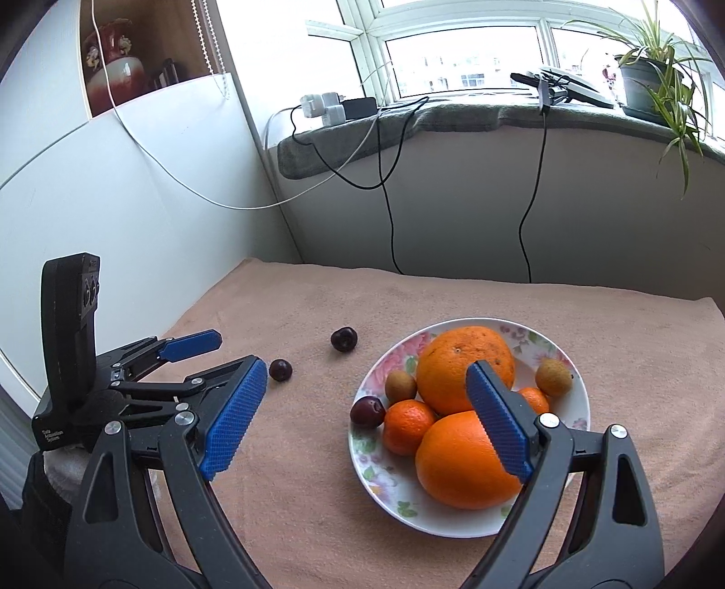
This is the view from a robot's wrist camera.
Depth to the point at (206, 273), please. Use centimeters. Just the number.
45.8
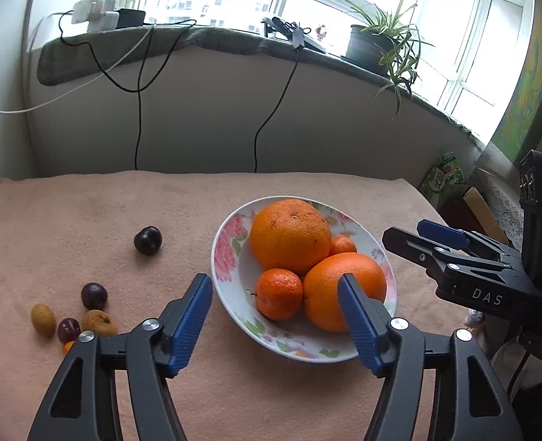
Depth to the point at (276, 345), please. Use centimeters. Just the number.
14.6
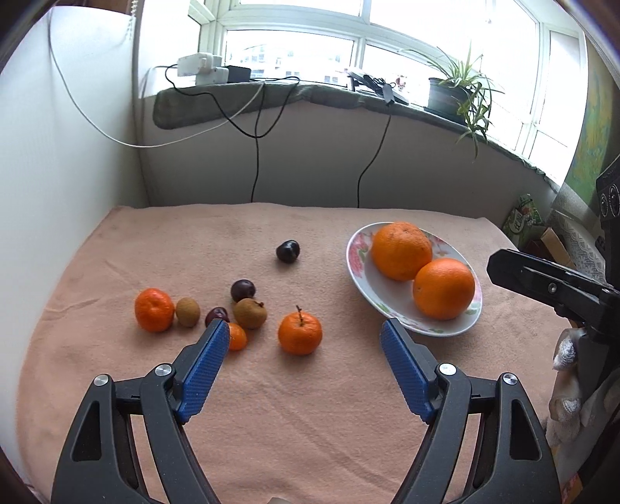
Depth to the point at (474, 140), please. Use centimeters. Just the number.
36.4
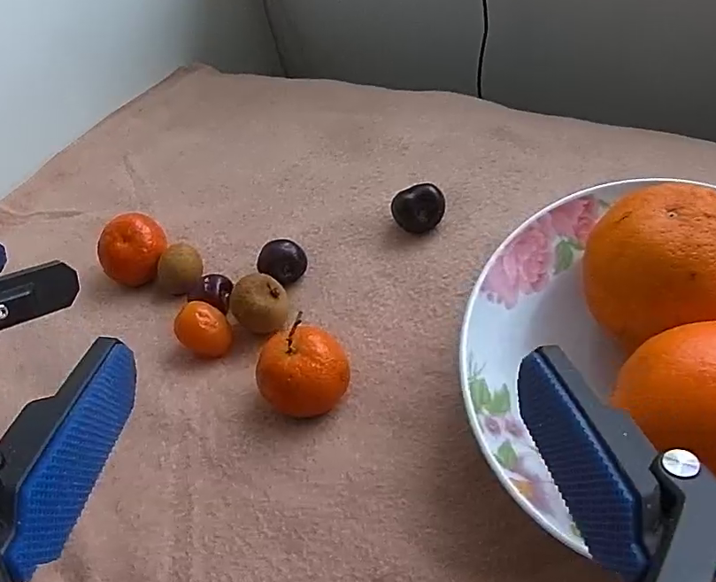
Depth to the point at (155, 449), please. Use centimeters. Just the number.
22.0
